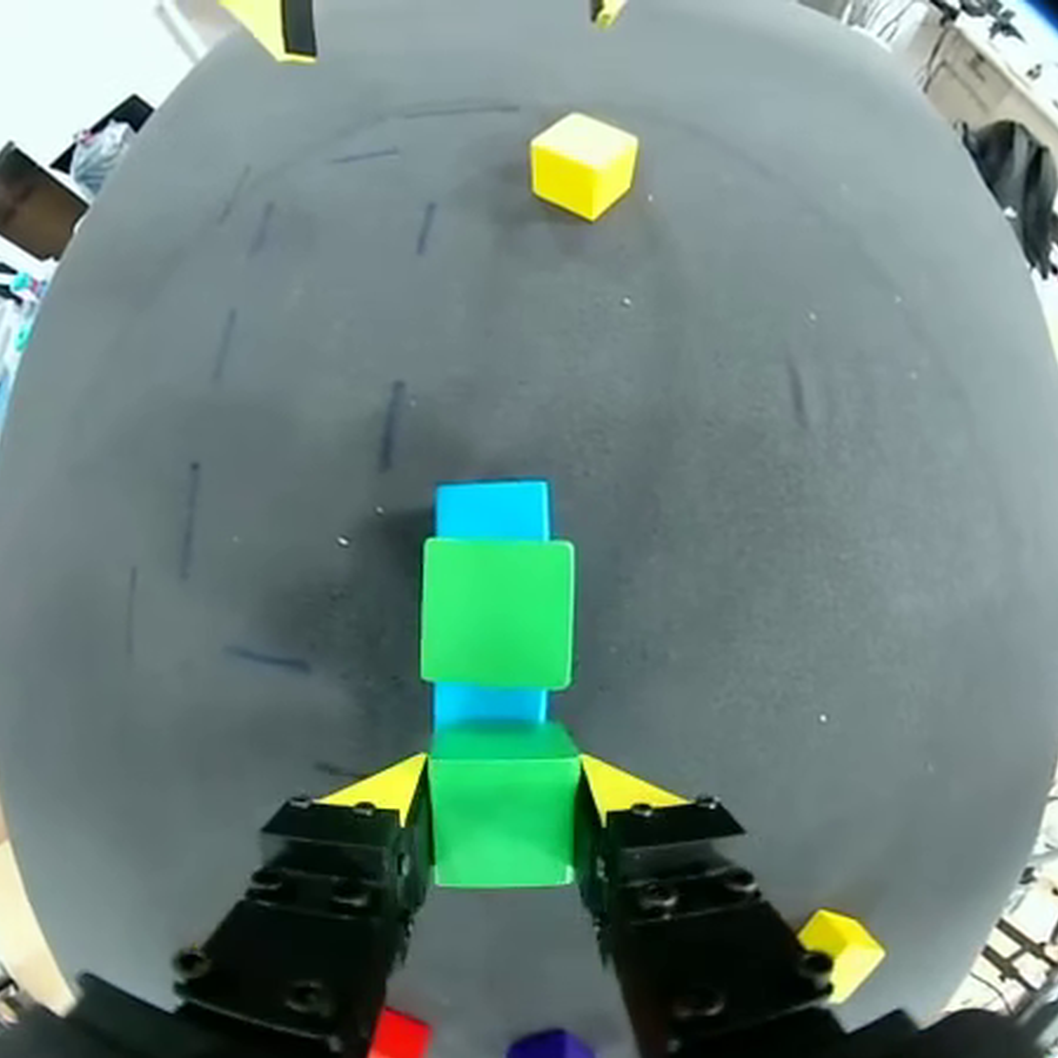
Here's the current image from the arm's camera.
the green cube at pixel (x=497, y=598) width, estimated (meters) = 0.03
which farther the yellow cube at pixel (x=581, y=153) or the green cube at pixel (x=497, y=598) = yellow cube
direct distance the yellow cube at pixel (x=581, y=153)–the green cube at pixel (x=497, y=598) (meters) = 0.16
